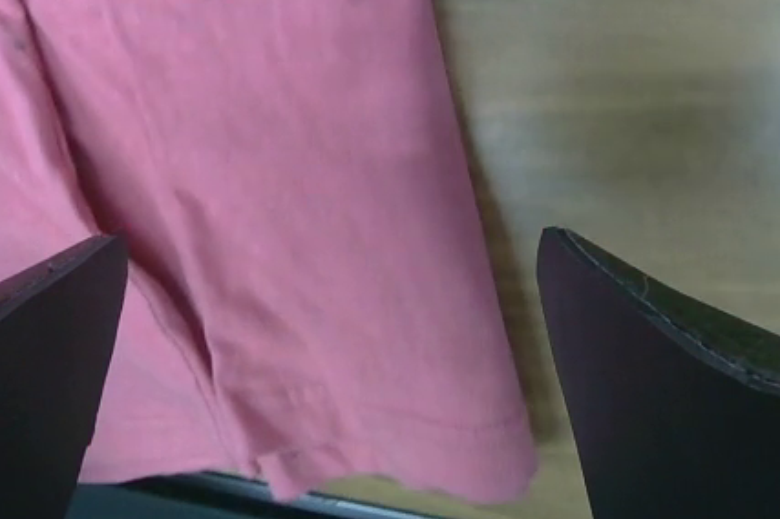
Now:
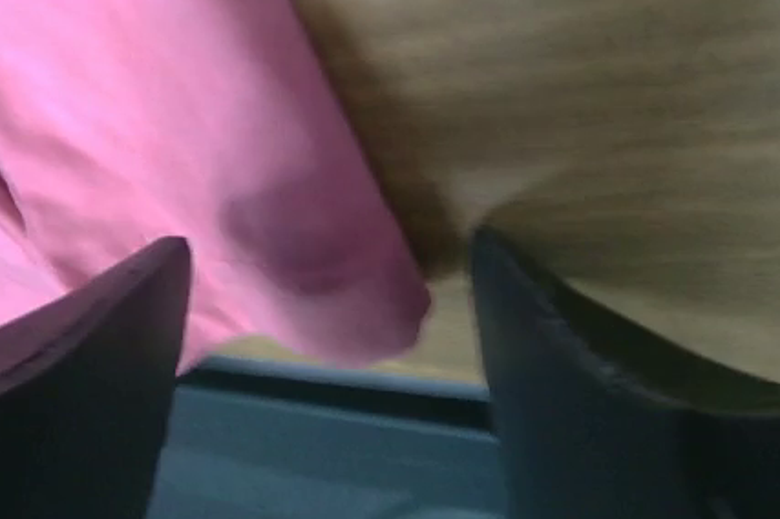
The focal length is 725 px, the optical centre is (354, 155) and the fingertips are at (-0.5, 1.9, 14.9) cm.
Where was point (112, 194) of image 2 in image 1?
[287, 349]
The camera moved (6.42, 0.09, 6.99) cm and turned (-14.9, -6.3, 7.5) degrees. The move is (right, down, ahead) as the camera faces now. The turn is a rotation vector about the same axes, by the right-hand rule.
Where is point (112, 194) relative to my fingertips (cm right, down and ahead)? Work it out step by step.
In image 1: (287, 349)
Lens distortion: small
Corrected for the turn = (287, 349) rotated by (14.9, 6.3, -7.5) degrees = (381, 158)
Parallax in x = 381 - 112 = 269 px
Pixels from centre = 381 - 354 = 27 px
Depth = (focal length × move right - pixels from centre × move ahead) / parallax = (725 × 6.42 - 27 × 6.99) / 269 = (4654.5 - 188.73) / 269 = 4465.77 / 269 = 16.6 cm
Right of the camera = (x - centre x) × depth / focal length = (112 - 354) × 16.6 / 725 = -5.5 cm
Down from the camera = (y - centre y) × depth / focal length = (194 - 155) × 16.6 / 725 = 0.9 cm
From the fingertips = (right, down, depth) - fingertips = (-5.5, 0.9, 16.6) - (-0.5, 1.9, 14.9) = (-5.0, -1.0, 1.7) cm
Between the fingers? no
